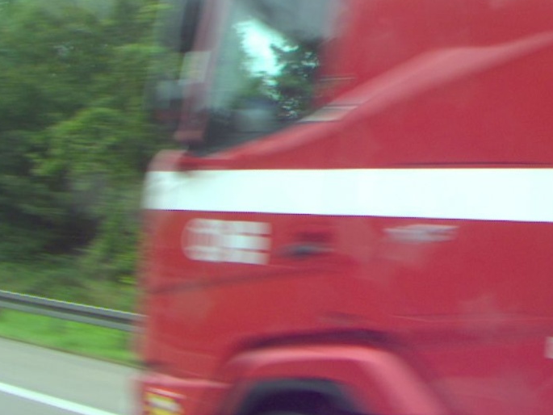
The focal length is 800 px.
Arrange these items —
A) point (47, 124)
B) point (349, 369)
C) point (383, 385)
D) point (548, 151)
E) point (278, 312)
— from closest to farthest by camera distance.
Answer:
point (548, 151), point (383, 385), point (349, 369), point (278, 312), point (47, 124)

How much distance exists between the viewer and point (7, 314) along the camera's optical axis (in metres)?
19.5

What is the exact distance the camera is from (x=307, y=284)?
352cm

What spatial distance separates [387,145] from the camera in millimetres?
3353

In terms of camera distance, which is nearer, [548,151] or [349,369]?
[548,151]

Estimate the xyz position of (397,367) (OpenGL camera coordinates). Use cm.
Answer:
(50, -63, -322)

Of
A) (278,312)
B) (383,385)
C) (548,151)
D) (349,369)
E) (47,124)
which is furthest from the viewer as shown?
(47,124)

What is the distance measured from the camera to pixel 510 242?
2873 mm

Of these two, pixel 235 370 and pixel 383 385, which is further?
pixel 235 370

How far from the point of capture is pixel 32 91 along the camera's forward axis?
75.0 feet

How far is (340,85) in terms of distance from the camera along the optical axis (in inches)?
137

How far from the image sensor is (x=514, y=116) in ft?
9.76

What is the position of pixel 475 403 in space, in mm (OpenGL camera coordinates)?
(740, -704, -2869)

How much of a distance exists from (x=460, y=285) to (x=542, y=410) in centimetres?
56

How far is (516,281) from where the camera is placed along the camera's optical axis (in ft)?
9.41

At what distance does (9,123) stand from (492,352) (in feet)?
72.6

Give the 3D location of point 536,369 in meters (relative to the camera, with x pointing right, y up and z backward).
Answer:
(0.95, -0.56, -2.77)

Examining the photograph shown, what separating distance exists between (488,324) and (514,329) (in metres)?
0.11

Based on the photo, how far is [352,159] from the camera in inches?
136

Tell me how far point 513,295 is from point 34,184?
21509 millimetres

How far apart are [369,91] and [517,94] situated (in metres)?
0.65

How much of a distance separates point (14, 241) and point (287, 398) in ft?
76.2

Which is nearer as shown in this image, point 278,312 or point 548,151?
point 548,151
